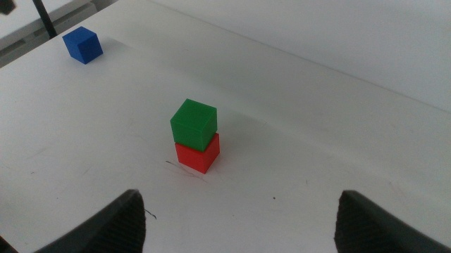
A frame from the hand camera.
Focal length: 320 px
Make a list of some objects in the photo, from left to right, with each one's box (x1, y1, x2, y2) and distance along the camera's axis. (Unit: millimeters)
blue cube: [63, 27, 103, 64]; 655 mm
green cube: [171, 99, 218, 152]; 444 mm
red cube: [175, 133, 220, 174]; 496 mm

